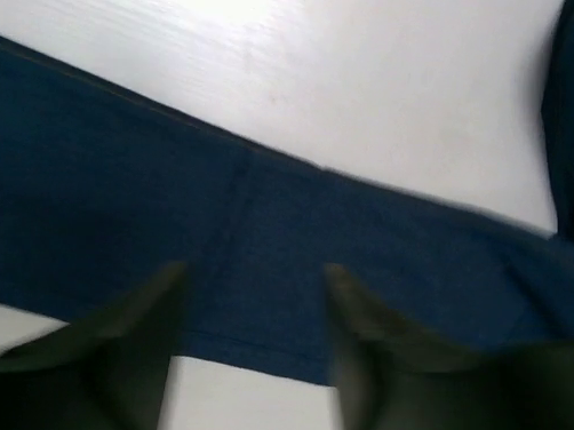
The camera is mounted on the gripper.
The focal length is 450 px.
camera to the surface at x=193, y=154 longer than camera to the surface at x=320, y=297? No.
Does the camera see the surface at x=133, y=129 at a greater distance than the surface at x=408, y=246? No.
How far is the surface at x=320, y=297 located from the surface at x=138, y=72 (cm)? Roughly is fine. Roughly 23 cm.
Between the surface at x=299, y=247 and the surface at x=193, y=154, what's the distance (cm)? Roughly is fine. Roughly 11 cm.
Estimate how far from the lens the surface at x=303, y=256 is. [cm] Roughly is fine. Roughly 37 cm.
